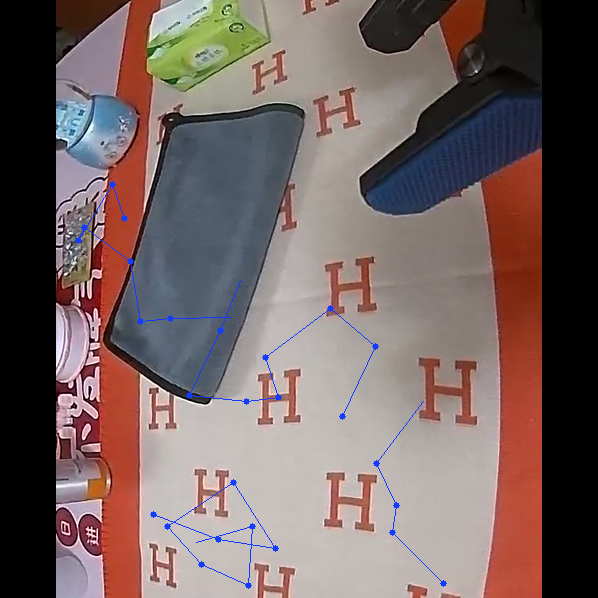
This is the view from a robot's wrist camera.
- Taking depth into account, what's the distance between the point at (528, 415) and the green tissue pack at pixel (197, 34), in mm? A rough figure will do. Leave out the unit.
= 493
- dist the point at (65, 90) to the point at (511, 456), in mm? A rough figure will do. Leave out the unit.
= 626
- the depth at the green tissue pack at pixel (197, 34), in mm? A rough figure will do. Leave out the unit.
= 488
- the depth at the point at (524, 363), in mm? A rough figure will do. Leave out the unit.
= 323
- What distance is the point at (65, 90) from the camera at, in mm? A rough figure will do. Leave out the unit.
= 542
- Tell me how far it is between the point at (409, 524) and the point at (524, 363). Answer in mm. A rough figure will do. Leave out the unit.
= 150
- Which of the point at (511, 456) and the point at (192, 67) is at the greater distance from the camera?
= point at (192, 67)
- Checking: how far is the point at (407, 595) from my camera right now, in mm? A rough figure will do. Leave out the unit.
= 324
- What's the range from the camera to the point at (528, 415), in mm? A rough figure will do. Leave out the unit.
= 313
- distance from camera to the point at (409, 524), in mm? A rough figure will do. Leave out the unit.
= 339
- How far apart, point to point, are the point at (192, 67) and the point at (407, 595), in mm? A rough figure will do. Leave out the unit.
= 582
